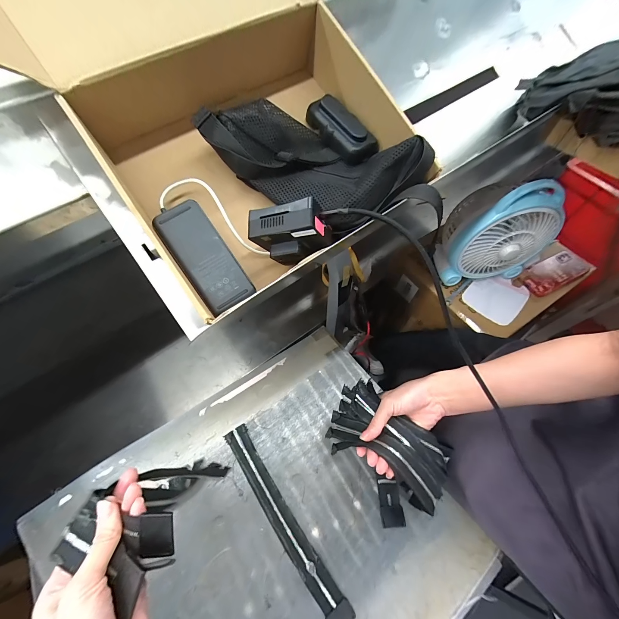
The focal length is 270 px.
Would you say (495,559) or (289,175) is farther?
(495,559)

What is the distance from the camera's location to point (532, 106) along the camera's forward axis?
1.234 ft

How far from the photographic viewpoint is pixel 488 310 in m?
0.651

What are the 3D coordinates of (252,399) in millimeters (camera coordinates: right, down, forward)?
(-102, 163, 485)

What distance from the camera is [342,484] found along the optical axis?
43.6 centimetres

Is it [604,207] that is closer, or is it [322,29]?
[322,29]

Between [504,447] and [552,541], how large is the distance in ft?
0.333

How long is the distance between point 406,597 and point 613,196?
1.156m

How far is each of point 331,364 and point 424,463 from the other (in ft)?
0.795

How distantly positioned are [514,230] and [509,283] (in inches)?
7.83

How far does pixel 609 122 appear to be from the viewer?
33.7 cm

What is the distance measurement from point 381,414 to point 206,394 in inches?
19.52

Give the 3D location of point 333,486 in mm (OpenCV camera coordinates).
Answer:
(39, 285, 433)

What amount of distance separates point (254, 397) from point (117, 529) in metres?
0.274

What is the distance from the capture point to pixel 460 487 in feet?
1.268

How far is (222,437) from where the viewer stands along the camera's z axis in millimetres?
440

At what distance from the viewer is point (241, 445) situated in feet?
1.426

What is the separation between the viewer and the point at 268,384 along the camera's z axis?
50.1 cm

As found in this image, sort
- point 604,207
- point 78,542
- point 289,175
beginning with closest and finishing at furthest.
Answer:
point 78,542
point 289,175
point 604,207

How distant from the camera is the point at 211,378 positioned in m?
0.715

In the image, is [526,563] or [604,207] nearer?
[526,563]

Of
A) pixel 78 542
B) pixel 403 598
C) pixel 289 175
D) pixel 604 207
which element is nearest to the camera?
pixel 78 542

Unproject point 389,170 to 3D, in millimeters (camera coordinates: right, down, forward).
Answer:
(90, -156, 303)
